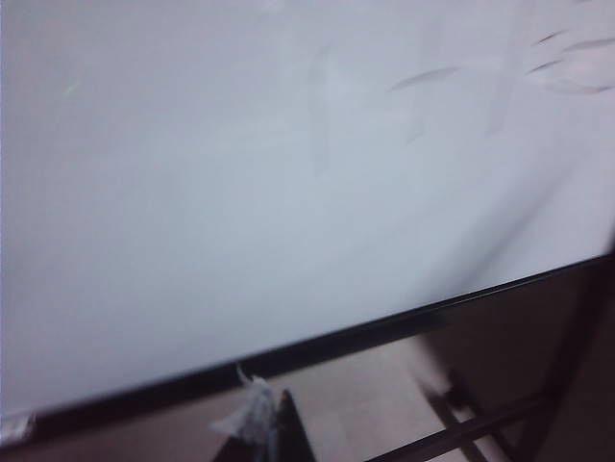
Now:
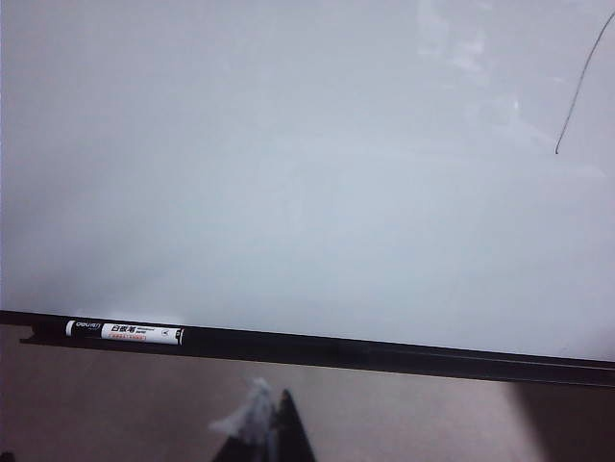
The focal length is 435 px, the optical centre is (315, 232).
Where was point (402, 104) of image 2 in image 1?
[171, 166]
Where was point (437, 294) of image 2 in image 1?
[269, 309]
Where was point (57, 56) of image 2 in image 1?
out of view
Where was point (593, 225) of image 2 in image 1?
[376, 217]
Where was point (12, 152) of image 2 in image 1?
out of view
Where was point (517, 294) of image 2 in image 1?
[336, 286]
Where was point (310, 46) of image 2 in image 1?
[51, 137]
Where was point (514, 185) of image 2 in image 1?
[301, 206]
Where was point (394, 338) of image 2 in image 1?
[245, 356]
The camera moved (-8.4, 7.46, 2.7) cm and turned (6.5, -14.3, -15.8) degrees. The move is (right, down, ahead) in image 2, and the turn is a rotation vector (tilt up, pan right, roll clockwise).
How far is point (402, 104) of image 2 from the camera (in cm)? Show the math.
In image 1: (171, 166)
Lens distortion: small
With the camera's turn undone = (171, 166) rotated by (-6.5, 14.3, 15.8) degrees = (300, 197)
Disparity in x = 300 - 402 = -102 px
Pixels from centre = 300 - 315 = -15 px
Depth = (focal length × move right - pixels from centre × move ahead) / disparity = (435 × (-8.4) - (-15) × 2.7) / (-102) = (-3654 - (-40.5)) / (-102) = -3613.5 / (-102) = 35.4 cm
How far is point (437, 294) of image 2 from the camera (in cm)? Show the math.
In image 1: (269, 309)
Lens distortion: small
With the camera's turn undone = (269, 309) rotated by (-6.5, 14.3, 15.8) degrees = (350, 360)
Disparity in x = 350 - 437 = -87 px
Pixels from centre = 350 - 315 = 35 px
Depth = (focal length × move right - pixels from centre × move ahead) / disparity = (435 × (-8.4) - 35 × 2.7) / (-87) = (-3654 - 94.5) / (-87) = -3748.5 / (-87) = 43.1 cm
